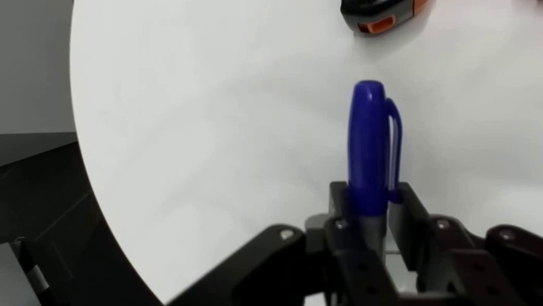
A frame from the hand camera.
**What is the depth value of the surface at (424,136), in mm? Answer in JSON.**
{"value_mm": 296}

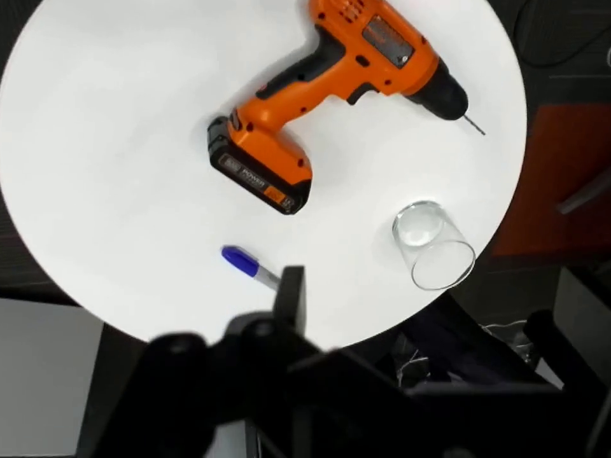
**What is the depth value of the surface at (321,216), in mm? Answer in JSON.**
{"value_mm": 598}

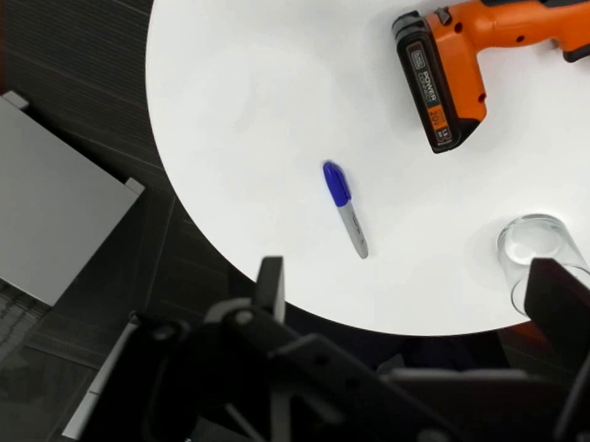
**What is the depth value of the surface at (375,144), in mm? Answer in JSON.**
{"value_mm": 485}

